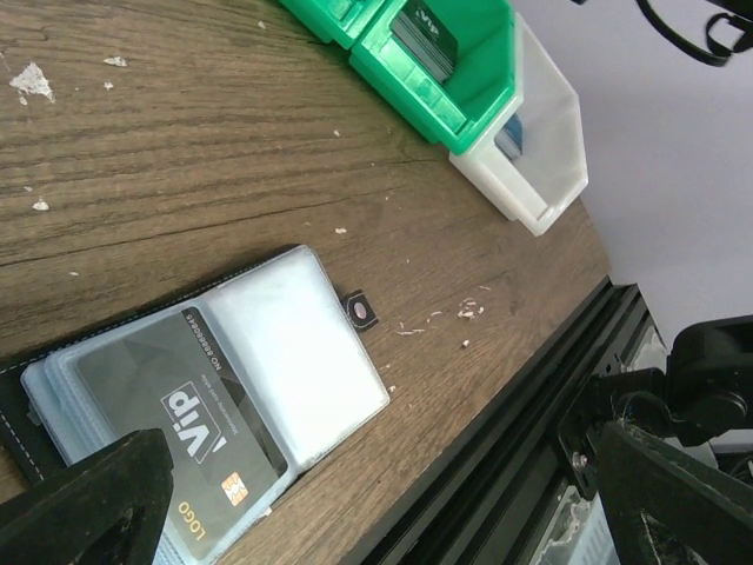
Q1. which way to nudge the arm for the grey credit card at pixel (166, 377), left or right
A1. left

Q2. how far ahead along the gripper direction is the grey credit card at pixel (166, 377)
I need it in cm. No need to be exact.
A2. 8

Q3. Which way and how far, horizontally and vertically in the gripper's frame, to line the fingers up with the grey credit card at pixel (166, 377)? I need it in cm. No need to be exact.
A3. 9 left / 4 down

